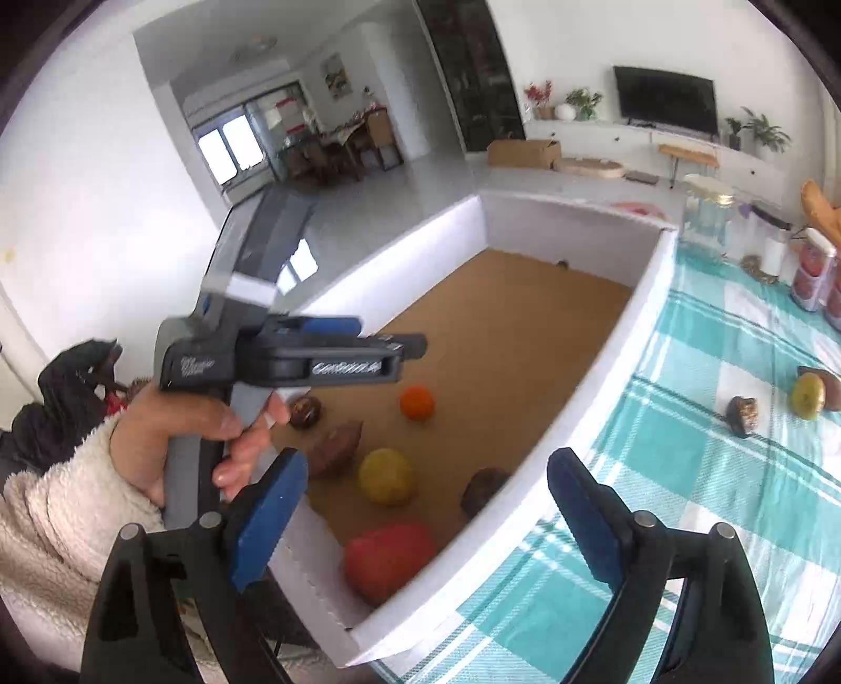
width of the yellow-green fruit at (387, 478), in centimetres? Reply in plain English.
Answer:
The physical width of the yellow-green fruit at (387, 478) comes out to 4.9 cm.
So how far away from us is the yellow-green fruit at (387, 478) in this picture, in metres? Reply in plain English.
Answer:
From the viewpoint of this photo, the yellow-green fruit at (387, 478) is 0.249 m away.
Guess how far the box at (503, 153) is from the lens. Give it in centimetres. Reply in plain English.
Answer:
In this image, the depth of the box at (503, 153) is roughly 237.7 cm.
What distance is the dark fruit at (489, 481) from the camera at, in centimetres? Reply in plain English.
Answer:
The camera is separated from the dark fruit at (489, 481) by 22.2 cm.
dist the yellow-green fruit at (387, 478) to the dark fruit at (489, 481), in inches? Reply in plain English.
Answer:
A straight line from the yellow-green fruit at (387, 478) to the dark fruit at (489, 481) would be 3.2 in long.
